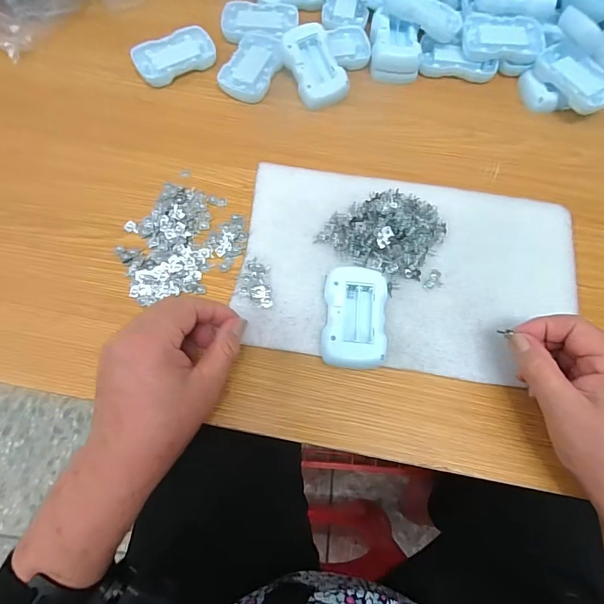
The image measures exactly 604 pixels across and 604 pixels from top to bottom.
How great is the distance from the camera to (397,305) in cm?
33.8

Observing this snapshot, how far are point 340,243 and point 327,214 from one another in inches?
1.31

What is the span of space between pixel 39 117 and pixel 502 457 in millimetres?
558

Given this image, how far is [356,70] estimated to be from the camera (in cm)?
44.7

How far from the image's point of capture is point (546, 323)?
0.290 m

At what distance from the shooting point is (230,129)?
16.46 inches

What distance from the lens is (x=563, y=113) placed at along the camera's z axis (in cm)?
43.4

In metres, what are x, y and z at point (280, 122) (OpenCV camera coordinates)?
(-0.024, -0.196, 0.423)

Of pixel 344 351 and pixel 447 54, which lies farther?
pixel 447 54

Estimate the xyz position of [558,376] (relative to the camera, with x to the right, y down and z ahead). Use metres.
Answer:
(0.179, 0.052, 0.270)

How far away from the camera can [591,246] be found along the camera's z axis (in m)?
0.381

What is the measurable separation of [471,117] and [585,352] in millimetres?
284

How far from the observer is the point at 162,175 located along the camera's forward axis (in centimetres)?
39.9

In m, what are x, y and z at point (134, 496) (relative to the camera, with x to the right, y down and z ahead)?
(-0.102, 0.118, 0.236)

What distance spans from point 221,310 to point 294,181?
0.535ft

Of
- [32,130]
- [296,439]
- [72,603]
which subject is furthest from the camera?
[32,130]

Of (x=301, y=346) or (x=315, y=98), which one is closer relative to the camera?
(x=301, y=346)

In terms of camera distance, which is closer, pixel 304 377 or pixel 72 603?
pixel 72 603

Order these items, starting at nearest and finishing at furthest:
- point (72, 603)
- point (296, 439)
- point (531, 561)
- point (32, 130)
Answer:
point (72, 603) < point (296, 439) < point (32, 130) < point (531, 561)

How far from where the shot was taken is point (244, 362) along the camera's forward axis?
0.327 meters

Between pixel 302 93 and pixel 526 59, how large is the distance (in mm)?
258

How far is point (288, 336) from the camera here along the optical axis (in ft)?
1.078

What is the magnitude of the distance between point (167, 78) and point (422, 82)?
288mm
